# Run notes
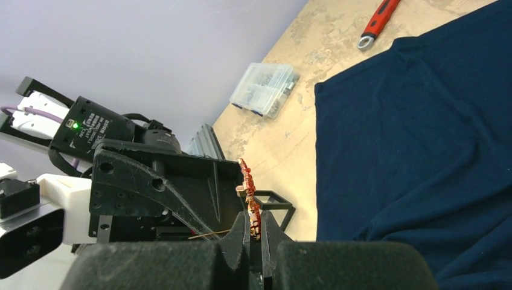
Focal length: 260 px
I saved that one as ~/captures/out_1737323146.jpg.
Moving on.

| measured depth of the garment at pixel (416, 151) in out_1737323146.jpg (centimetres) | 36.7 |
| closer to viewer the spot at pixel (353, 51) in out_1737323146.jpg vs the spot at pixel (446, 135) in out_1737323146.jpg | spot at pixel (446, 135) in out_1737323146.jpg |
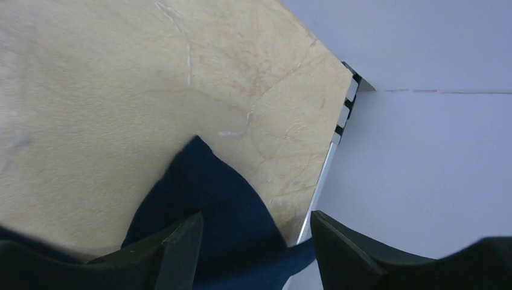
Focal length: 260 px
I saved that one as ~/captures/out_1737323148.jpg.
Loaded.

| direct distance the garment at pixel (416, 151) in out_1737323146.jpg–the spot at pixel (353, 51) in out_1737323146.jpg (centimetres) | 28.2 |
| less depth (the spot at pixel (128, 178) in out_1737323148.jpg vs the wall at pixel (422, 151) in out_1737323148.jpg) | spot at pixel (128, 178) in out_1737323148.jpg |
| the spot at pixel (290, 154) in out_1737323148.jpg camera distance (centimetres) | 20.5 |
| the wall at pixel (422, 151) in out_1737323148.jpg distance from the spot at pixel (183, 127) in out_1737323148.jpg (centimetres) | 20.5 |
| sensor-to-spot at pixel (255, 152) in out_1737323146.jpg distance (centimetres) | 65.6 |
